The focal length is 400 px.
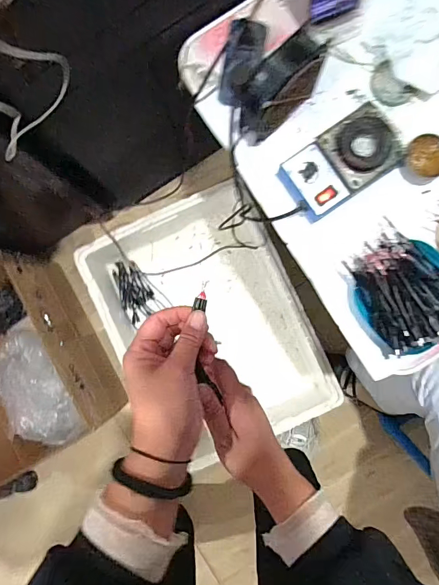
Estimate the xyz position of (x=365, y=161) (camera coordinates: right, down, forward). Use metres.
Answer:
(0.192, -0.172, 0.526)

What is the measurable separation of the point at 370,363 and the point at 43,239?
850 millimetres

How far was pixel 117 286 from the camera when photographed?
3.470 ft

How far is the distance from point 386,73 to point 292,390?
743 millimetres

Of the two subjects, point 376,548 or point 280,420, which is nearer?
point 376,548

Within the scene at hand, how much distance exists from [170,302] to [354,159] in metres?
0.641

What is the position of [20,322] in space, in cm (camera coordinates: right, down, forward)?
(-51.4, 7.8, 102.9)

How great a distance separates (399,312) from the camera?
514mm

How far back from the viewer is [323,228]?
0.582 meters

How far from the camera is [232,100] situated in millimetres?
571

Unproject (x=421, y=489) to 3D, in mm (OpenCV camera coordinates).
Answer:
(482, 468, 947)

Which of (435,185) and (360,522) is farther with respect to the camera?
(360,522)

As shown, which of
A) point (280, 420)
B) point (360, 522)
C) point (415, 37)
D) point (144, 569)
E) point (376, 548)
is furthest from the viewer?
point (360, 522)

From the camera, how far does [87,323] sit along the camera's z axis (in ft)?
3.533

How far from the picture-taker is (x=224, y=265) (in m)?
1.065

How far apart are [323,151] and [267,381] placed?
2.185 feet

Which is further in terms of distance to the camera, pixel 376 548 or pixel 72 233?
pixel 72 233

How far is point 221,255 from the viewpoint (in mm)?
1063

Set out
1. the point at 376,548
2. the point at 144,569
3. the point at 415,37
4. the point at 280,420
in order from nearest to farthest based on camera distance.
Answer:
the point at 144,569, the point at 376,548, the point at 415,37, the point at 280,420

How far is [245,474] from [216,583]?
0.912 metres

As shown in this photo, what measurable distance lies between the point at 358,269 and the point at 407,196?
0.488 ft

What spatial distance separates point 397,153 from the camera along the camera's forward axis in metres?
0.533

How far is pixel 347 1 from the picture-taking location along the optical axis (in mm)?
547
